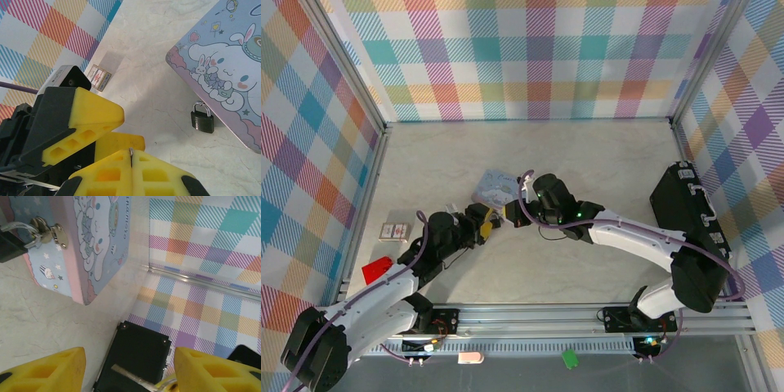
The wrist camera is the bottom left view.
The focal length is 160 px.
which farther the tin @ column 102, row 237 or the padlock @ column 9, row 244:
the tin
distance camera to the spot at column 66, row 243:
135 mm
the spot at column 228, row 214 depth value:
520 mm
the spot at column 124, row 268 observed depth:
508 mm
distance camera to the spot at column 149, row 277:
957 mm
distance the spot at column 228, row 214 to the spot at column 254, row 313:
551 mm
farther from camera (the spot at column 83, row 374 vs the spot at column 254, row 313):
the spot at column 254, row 313
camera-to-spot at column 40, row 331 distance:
235 mm
